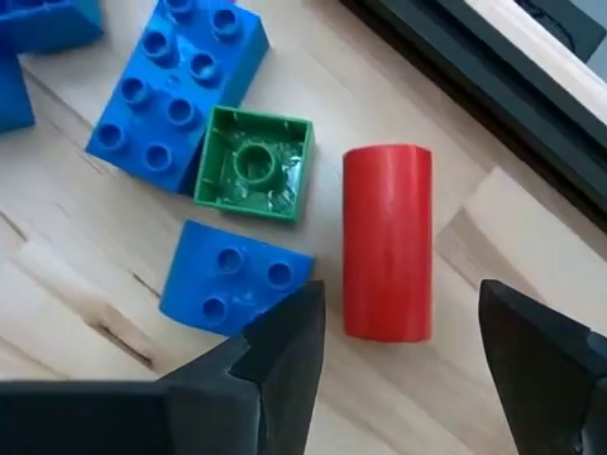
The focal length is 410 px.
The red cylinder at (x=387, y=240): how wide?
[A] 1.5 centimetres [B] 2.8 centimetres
B
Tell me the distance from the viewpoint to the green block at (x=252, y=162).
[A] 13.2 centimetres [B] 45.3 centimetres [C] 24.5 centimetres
A
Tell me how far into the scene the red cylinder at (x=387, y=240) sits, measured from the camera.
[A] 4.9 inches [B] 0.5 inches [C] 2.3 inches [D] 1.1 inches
A
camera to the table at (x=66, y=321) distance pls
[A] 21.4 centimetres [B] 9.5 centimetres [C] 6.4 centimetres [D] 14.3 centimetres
D
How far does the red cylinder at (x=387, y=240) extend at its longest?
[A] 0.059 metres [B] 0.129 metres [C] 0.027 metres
A
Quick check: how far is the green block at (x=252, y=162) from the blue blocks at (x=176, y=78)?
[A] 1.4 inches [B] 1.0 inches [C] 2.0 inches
A
